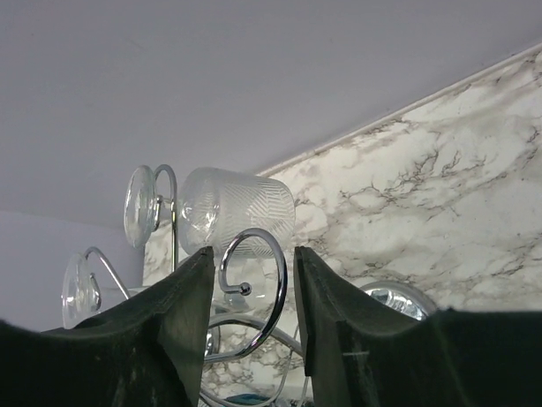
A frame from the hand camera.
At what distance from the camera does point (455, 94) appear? It's roughly 443 mm from the lens.
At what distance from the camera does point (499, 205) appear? It's roughly 379 mm from the lens.
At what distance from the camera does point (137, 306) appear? It's roughly 84 mm from the lens.
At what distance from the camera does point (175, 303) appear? It's roughly 86 mm from the lens.
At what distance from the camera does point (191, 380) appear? It's roughly 96 mm from the lens.
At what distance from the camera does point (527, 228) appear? It's roughly 356 mm from the lens.
